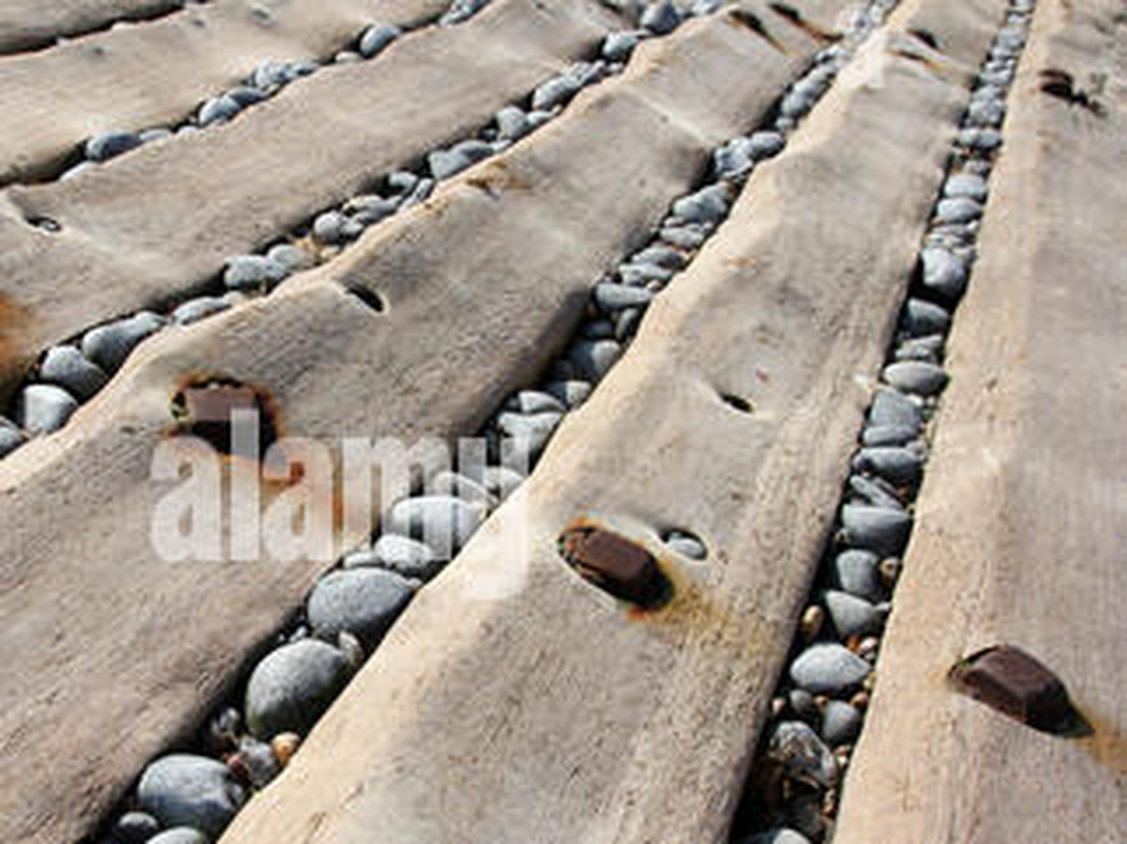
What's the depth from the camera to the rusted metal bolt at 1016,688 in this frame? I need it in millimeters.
Depth: 931 mm.
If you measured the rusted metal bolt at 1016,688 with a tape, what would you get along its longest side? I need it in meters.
0.051 m end to end.
